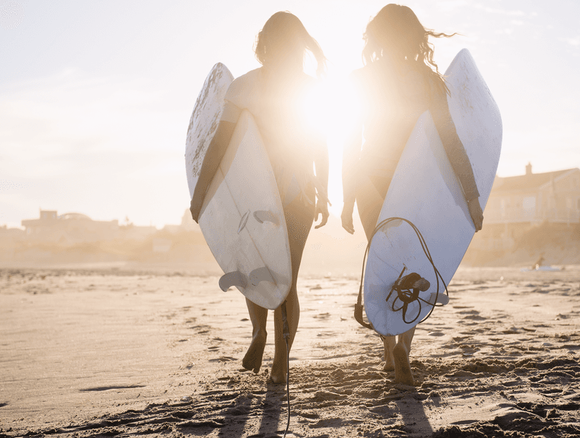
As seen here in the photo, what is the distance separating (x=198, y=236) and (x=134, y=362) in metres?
34.0

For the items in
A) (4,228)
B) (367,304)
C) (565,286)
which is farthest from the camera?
(4,228)

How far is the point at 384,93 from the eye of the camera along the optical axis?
8.59ft

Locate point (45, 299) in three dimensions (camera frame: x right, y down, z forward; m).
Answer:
(-4.07, 1.34, 7.72)

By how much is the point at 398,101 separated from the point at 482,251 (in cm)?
2521

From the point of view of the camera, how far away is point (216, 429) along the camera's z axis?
176cm

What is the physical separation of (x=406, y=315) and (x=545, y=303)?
4.09m

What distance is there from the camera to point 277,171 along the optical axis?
257 centimetres

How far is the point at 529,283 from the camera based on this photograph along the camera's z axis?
9.20m

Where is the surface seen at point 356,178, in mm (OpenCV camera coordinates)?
(381, -234, 2668)

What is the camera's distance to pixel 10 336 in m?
4.12

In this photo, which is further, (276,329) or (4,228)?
(4,228)

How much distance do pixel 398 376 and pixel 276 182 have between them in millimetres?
1181

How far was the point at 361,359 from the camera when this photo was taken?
2883mm

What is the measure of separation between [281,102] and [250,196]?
0.55 m

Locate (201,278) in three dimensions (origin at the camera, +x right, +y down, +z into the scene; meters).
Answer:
(-2.90, 1.94, 15.12)

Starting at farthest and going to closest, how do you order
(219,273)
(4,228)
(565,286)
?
(4,228)
(219,273)
(565,286)

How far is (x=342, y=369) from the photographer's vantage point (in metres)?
2.63

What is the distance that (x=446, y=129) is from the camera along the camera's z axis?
2602 mm

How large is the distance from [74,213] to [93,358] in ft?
254

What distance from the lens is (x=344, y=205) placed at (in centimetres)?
275

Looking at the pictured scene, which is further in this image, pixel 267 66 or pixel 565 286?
pixel 565 286

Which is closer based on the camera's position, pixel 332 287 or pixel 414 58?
pixel 414 58
